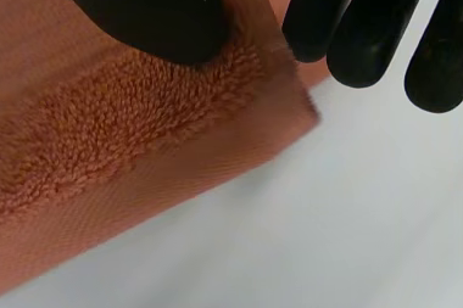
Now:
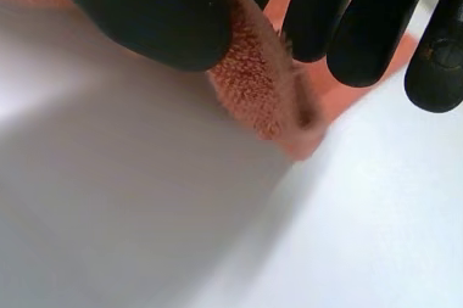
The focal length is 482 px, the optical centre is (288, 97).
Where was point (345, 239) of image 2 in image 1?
hidden
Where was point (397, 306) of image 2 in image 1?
[390, 123]
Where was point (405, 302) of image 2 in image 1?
[397, 123]
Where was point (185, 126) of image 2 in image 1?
out of view
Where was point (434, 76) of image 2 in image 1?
on the gripper
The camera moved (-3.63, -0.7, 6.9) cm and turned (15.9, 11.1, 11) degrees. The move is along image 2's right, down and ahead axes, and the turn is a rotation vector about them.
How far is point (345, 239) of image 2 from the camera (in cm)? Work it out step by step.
Match in image 1: hidden, so can't triangulate
Depth by eye: about 23.5 cm
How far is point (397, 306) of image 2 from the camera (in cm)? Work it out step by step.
Match in image 1: (390, 123)
Lens distortion: small
With the camera's turn undone = (390, 123) rotated by (-15.9, -11.1, -11) degrees = (314, 248)
Shift in x = 314 - 397 = -83 px
Pixels from centre = 314 - 288 = 26 px
Depth = (focal length * move right - pixels from centre * move ahead) / shift = (482 * (-3.63) - 26 * 6.9) / (-83) = (-1749.66 - 179.4) / (-83) = -1929.06 / (-83) = 23.2 cm
